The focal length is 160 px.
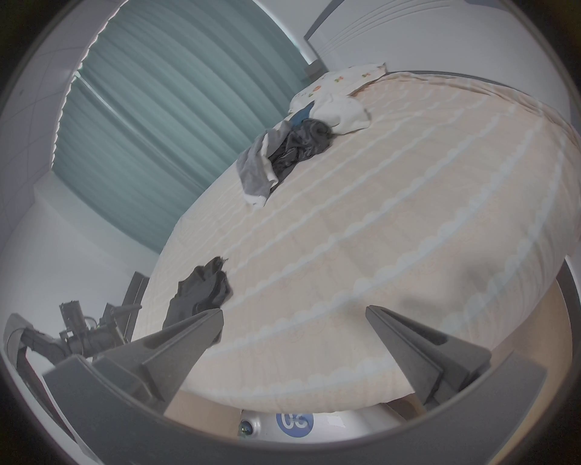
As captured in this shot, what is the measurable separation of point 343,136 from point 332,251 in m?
0.328

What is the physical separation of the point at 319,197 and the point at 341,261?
0.139 meters

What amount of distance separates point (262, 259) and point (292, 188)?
0.595 feet

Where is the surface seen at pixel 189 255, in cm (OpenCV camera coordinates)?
(-42.5, 9.3, 58.8)

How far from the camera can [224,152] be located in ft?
4.788

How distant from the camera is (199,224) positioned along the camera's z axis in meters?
0.743

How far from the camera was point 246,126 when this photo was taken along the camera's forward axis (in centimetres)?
132.5

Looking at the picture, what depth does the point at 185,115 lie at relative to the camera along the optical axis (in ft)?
3.642

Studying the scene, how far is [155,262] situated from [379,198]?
311.1 centimetres

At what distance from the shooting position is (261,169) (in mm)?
385

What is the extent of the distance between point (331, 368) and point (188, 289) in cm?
42.5

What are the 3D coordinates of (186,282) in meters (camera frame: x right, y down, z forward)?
(-0.316, 0.150, 0.411)

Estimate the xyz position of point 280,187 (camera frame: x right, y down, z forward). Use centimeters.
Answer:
(-2.5, -11.9, 40.4)

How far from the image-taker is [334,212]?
24.2 centimetres

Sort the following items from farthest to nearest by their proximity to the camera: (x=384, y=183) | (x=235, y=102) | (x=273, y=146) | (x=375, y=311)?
(x=235, y=102) > (x=273, y=146) > (x=384, y=183) > (x=375, y=311)

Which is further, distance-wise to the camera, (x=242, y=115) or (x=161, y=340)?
(x=242, y=115)

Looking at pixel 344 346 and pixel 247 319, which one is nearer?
pixel 344 346

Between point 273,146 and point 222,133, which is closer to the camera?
point 273,146

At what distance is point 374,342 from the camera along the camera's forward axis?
117 mm

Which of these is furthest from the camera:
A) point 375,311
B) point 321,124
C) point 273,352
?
point 321,124

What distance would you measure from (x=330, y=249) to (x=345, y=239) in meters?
0.024

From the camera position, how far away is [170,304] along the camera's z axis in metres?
0.416

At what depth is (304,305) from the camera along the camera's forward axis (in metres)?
0.184
